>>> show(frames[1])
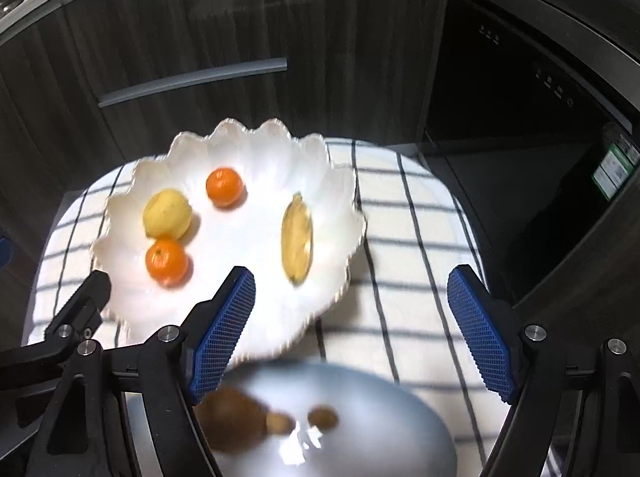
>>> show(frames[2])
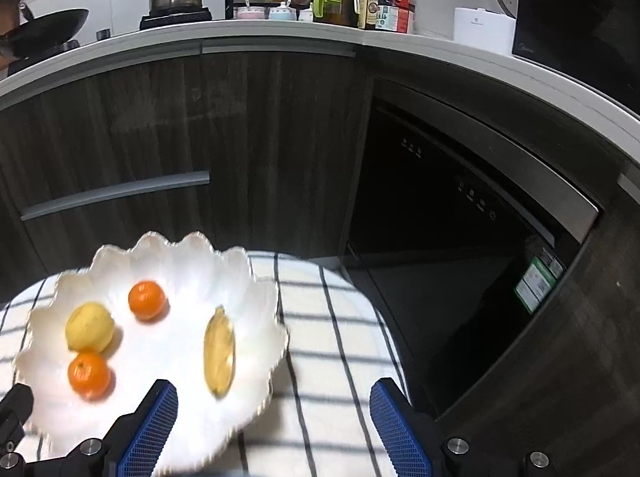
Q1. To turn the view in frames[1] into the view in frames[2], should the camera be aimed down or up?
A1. up

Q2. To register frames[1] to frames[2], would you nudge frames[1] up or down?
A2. down

